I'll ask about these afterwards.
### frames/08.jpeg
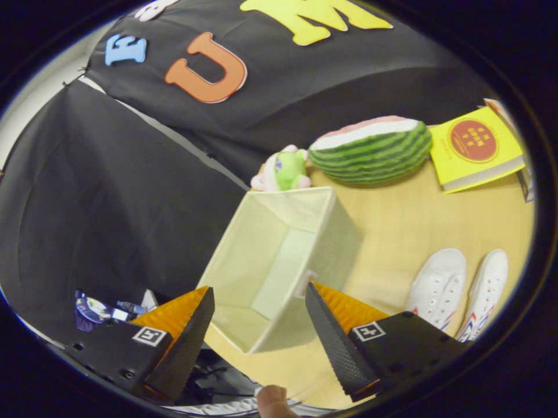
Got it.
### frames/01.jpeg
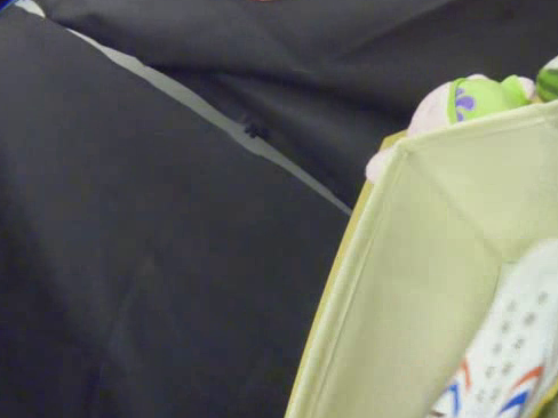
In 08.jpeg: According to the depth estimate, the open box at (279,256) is 39 cm from the camera.
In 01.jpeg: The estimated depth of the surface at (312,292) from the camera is 79 cm.
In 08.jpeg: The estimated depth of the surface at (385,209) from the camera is 33 cm.
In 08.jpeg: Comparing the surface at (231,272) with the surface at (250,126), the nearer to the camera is the surface at (231,272).
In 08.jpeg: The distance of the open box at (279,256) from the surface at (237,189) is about 66 cm.
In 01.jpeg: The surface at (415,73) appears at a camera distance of 55 cm.
